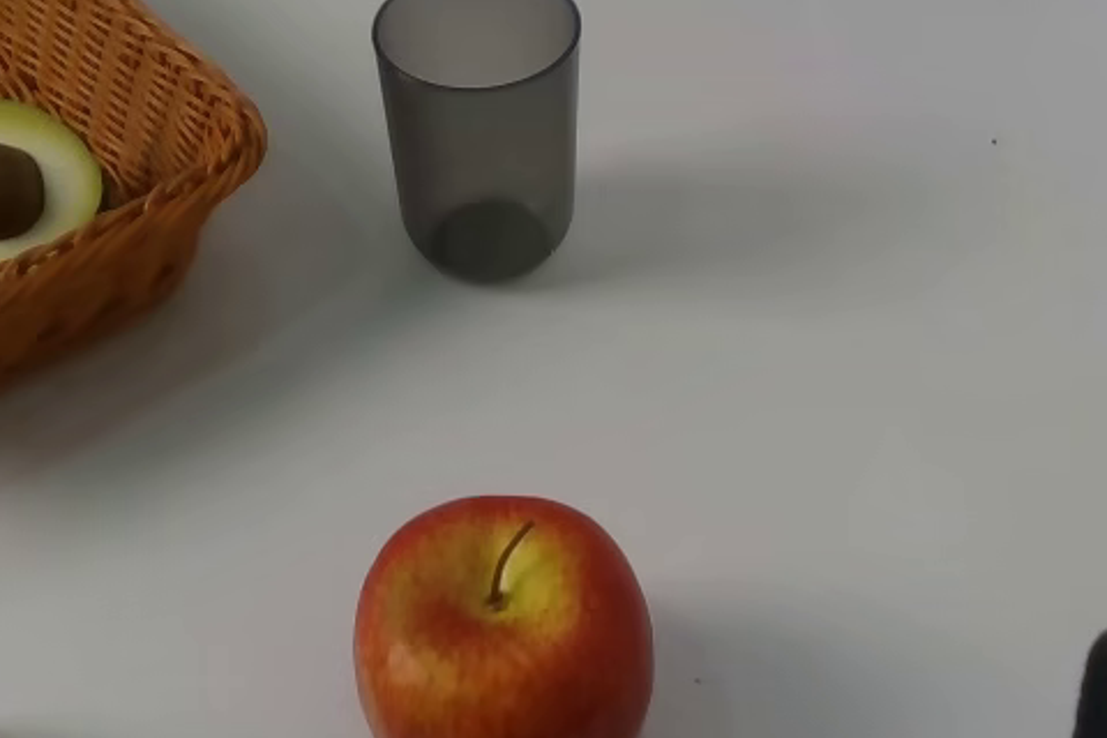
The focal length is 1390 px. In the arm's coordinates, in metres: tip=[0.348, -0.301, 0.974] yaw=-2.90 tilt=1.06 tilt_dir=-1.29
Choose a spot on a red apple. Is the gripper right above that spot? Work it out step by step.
Red apple: at (503, 651)
Where the gripper would land: below the image
Error right in the image ~ -0.012 m
Error up in the image ~ 0.096 m
Image right, in the arm's axes = (cos(yaw), sin(yaw)) = (cos(-2.90), sin(-2.90)) = (-0.971, -0.239)
Image up, in the arm's axes = (-sin(yaw), cos(yaw)) = (0.239, -0.971)
Move = error right * image right + error up * image up = -0.012 * (-0.971, -0.239) + 0.096 * (0.239, -0.971) = (0.035, -0.090) m
Goal = tip + move = (0.348, -0.301) + (0.035, -0.090) = (0.383, -0.391) m
Distance to move = sqrt(0.035**2 + (-0.090)**2) = 0.097 m
Lined up (within 0.02 m)? 0.097 >= 0.02, so no
